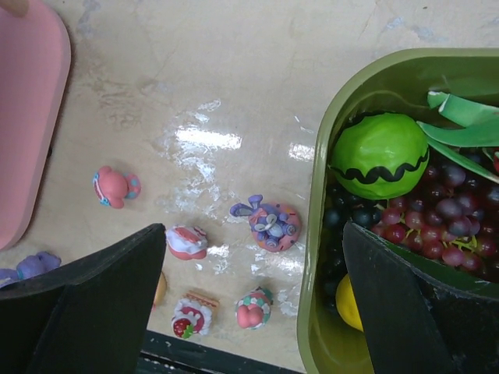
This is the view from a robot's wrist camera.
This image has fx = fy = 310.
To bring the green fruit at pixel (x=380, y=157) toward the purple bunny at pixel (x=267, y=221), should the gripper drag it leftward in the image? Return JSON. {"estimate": "yes"}
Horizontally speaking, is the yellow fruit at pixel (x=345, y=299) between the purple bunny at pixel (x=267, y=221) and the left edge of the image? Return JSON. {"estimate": "no"}
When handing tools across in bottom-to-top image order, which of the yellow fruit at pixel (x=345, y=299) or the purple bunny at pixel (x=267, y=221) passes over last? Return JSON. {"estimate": "the purple bunny"}
